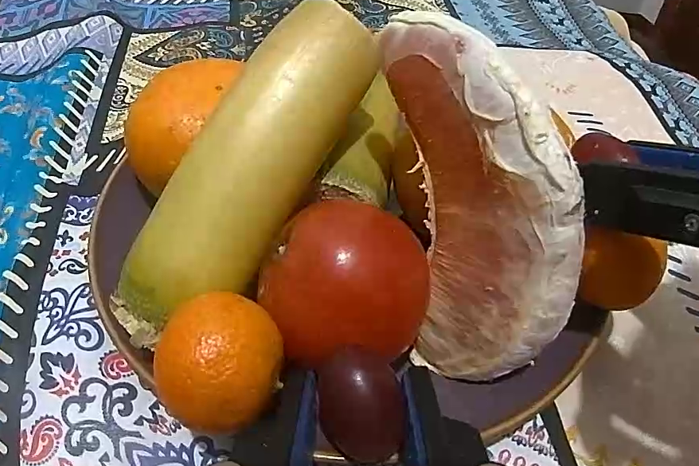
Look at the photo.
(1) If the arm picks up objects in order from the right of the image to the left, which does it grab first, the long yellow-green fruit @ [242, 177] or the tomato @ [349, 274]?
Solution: the tomato
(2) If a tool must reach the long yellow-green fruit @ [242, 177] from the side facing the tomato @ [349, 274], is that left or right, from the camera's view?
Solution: right
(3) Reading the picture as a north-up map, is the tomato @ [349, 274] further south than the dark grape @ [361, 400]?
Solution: no
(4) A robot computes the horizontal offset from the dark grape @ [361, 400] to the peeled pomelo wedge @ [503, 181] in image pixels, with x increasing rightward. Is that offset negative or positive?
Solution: positive
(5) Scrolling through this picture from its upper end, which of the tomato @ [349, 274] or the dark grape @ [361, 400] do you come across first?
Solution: the tomato
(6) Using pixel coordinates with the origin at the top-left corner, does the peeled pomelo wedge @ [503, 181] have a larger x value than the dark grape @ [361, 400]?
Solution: yes
